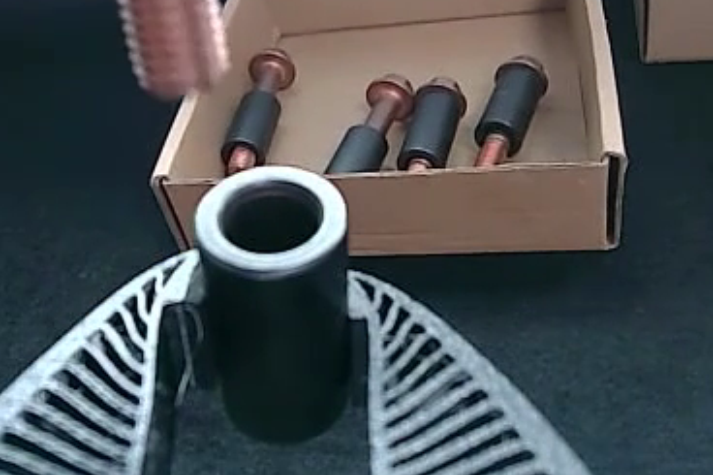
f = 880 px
Before the grasp: does the black sleeve fit within a 1.8 inches grip aperture?
(A) No
(B) Yes
(B)
How long is the black sleeve, measured along its longest visible side?
(A) 1.6 inches
(B) 0.2 inches
(C) 0.4 inches
(D) 0.8 inches
(A)
distance from camera to the black sleeve?
(A) 10.2 inches
(B) 4.7 inches
(B)
